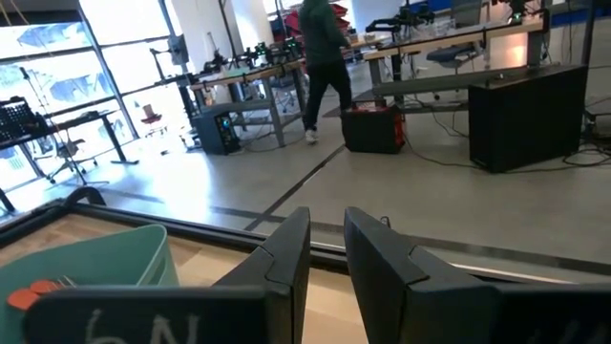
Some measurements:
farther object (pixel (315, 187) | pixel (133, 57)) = pixel (133, 57)
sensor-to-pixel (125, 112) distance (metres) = 4.34
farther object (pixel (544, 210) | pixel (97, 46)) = pixel (97, 46)
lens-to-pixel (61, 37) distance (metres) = 3.85
